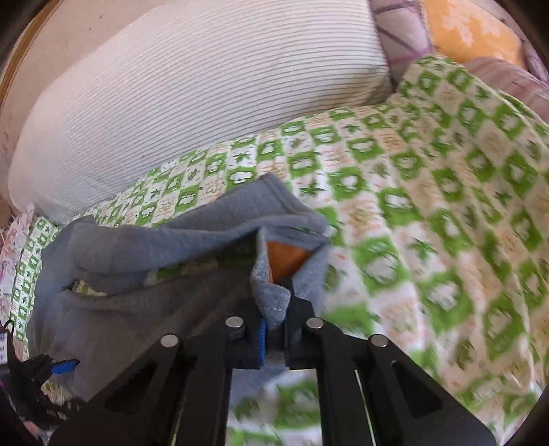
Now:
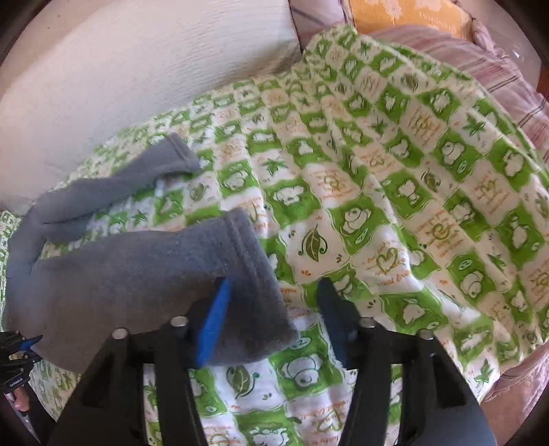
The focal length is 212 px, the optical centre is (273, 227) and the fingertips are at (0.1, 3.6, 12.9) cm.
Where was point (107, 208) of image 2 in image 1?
[176, 266]
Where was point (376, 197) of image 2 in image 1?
[516, 301]
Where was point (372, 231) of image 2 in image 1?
[510, 340]
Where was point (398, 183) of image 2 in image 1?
[525, 274]
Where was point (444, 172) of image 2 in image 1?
out of view
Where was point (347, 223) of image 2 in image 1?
[491, 328]
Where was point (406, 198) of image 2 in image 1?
[532, 295]
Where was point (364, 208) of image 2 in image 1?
[504, 310]
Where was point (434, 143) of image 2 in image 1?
out of view
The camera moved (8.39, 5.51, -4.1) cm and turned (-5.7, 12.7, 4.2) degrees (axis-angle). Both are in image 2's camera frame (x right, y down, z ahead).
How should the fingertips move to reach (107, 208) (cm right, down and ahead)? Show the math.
Same point in image 1: (176, 266)
Lens distortion: too large to triangulate
Depth by eye ≈ 22.0 cm
Right of the camera ≈ -22.4 cm
Down from the camera ≈ -2.5 cm
From the fingertips = (right, down, depth) - fingertips = (-22.4, -2.5, 22.0) - (0.1, 3.6, 12.9) = (-22.5, -6.1, 9.1) cm
Between the fingers? no
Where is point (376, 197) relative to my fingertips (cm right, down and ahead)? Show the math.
Same point in image 1: (516, 301)
Lens distortion: too large to triangulate
Depth by eye ≈ 14.6 cm
Right of the camera ≈ 7.8 cm
Down from the camera ≈ -2.2 cm
From the fingertips = (right, down, depth) - fingertips = (7.8, -2.2, 14.6) - (0.1, 3.6, 12.9) = (7.7, -5.8, 1.7) cm
Between the fingers? no
